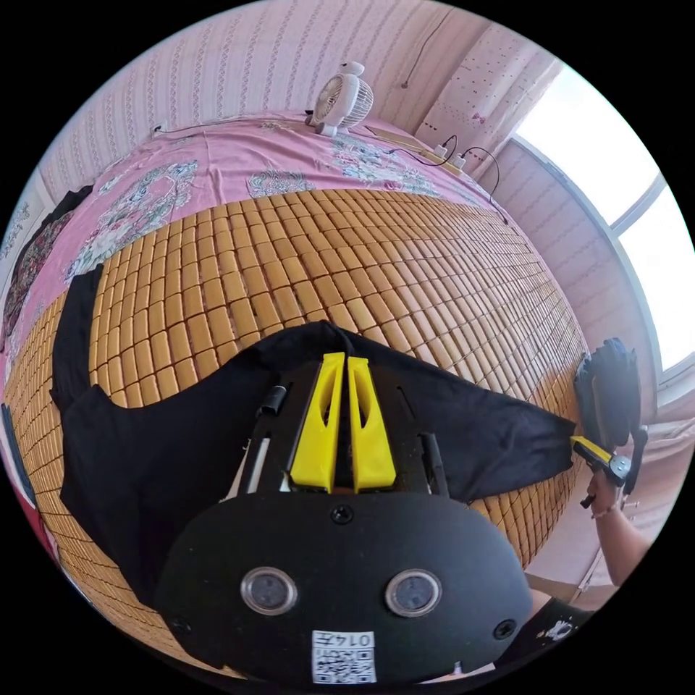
### how far between the surface at x=326, y=196 and the surface at x=428, y=296
Give it in millimetres. Leave out the unit.
304

### Camera-to-surface at x=302, y=279 range? Give it in millimetres. Leave out the unit.
272

### is the surface at x=529, y=381 nearer to camera compared to the surface at x=258, y=349
Return a boolean.
False

### Which is closest to the camera between the surface at x=428, y=296 and the surface at x=494, y=263?
surface at x=428, y=296

### Taking depth into account, what's the distance between the surface at x=205, y=252 and the surface at x=529, y=381? Give it in millimetres. Leave out the unit.
664

